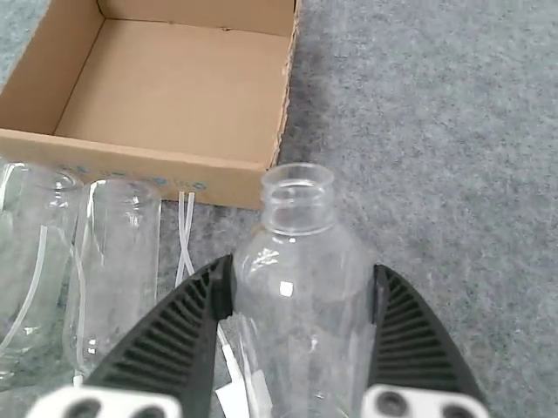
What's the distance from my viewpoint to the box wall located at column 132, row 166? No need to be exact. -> It's about 218 mm away.
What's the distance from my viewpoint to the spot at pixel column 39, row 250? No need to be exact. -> It's about 236 mm away.
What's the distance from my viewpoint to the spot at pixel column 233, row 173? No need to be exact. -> It's about 206 mm away.
